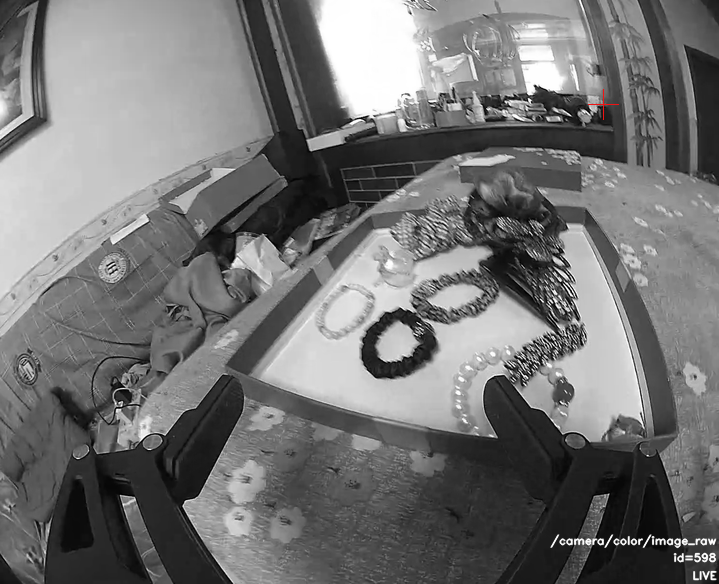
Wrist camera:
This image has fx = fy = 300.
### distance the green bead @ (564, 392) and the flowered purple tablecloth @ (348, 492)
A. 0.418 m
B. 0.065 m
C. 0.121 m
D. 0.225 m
C. 0.121 m

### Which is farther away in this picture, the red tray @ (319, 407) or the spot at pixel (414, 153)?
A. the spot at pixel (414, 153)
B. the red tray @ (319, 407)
A. the spot at pixel (414, 153)

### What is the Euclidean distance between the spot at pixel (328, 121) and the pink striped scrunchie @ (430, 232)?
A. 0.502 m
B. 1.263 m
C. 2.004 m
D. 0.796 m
B. 1.263 m

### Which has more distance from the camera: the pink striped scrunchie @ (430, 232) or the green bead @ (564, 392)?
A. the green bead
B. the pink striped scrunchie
B. the pink striped scrunchie

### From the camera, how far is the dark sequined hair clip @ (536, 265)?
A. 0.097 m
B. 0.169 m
B. 0.169 m

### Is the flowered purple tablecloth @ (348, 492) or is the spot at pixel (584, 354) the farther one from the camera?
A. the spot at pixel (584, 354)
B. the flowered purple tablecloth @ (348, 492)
A. the spot at pixel (584, 354)

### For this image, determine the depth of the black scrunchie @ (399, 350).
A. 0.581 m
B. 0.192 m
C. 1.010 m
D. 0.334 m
B. 0.192 m

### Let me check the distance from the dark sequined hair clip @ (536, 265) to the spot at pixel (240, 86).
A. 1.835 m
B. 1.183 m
A. 1.835 m

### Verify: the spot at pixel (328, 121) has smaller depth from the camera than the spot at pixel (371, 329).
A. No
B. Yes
A. No

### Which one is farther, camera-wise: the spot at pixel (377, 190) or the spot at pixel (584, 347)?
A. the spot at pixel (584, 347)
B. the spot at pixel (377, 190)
B. the spot at pixel (377, 190)

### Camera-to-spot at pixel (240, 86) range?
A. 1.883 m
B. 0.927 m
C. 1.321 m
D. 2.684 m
C. 1.321 m

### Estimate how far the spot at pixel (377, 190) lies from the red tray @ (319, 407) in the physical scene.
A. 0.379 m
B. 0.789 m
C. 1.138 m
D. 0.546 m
C. 1.138 m

